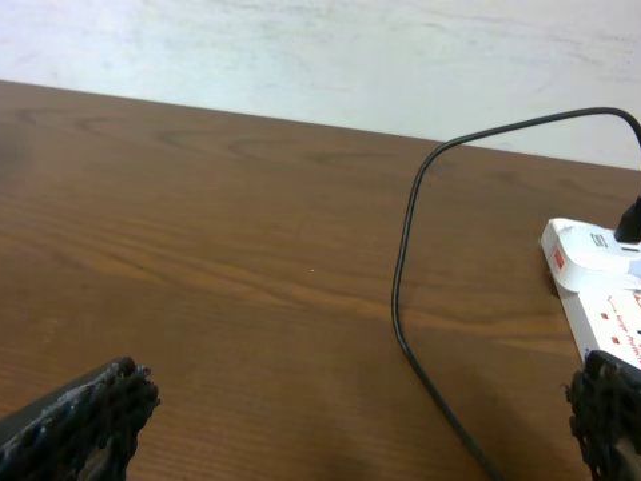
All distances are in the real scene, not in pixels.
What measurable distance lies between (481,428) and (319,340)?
11.3 centimetres

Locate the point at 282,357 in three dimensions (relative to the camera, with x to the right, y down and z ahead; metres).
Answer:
(-0.024, 0.075, 0.281)

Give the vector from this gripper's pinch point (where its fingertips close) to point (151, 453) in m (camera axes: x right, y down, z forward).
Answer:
(-0.094, 0.076, 0.135)

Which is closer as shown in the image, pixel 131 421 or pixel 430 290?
pixel 131 421

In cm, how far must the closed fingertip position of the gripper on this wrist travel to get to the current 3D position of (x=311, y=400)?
17.2

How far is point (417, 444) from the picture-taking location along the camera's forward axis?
0.23m

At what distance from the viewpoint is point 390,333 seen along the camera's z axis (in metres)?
0.30

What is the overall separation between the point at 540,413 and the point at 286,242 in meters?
0.23

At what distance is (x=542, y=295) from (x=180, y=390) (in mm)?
269

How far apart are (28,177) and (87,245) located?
15.3 centimetres

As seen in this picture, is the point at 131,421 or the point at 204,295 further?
the point at 204,295

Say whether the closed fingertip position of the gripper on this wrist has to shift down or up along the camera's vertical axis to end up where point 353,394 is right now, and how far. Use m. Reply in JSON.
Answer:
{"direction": "down", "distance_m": 0.058}

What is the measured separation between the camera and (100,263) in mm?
352

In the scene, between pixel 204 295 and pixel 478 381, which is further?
pixel 204 295

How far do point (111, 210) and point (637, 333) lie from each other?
42.9cm

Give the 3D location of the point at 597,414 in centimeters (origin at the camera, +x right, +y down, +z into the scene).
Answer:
(5.5, 3.5, 8.1)

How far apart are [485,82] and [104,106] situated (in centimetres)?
51.2

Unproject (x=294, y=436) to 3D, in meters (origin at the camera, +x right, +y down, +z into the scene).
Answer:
(-0.014, 0.107, 0.238)

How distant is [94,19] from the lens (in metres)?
0.59

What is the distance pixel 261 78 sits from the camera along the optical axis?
58.8 cm

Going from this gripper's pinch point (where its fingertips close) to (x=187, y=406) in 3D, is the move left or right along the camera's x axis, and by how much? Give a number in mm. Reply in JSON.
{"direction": "left", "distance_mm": 82}

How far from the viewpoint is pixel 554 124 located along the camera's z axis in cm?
53.4

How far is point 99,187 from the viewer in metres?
0.44

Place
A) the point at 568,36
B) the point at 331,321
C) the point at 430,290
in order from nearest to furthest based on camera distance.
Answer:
the point at 331,321 → the point at 430,290 → the point at 568,36

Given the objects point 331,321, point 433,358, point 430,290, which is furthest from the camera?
point 430,290

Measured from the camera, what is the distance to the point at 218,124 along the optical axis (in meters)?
0.58

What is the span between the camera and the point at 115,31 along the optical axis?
595 mm
